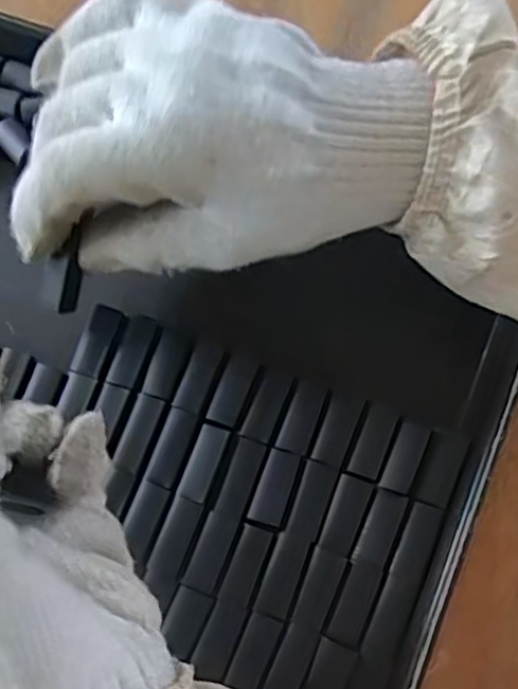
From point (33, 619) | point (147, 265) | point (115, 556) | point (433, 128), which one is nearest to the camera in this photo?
point (33, 619)

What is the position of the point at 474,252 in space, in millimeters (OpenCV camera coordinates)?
(76, -30, 268)

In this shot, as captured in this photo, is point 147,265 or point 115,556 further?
point 147,265

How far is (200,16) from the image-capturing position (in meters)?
0.264

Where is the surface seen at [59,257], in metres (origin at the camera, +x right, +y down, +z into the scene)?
(-0.078, -0.031, 0.293)

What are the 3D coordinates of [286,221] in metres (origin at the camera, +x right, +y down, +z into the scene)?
(0.010, -0.040, 0.266)

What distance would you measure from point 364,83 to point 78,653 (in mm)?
207

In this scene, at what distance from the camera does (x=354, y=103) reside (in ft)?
0.855

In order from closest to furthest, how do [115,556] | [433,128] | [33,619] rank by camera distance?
[33,619] < [115,556] < [433,128]

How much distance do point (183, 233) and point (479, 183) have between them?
103 mm

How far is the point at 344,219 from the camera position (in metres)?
0.272

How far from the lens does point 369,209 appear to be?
0.891 ft

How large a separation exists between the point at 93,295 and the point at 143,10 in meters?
0.104

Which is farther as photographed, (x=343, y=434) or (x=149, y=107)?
(x=343, y=434)

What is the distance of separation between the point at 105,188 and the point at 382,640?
19.1 cm

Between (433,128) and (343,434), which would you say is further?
(343,434)

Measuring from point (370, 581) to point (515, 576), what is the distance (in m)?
0.063

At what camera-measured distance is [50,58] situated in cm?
30.7

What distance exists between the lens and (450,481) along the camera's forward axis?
285 millimetres

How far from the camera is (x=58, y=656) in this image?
0.167 meters

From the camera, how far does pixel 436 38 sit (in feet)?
0.861

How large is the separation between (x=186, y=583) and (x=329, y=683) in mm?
67

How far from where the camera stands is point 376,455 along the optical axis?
0.287 meters
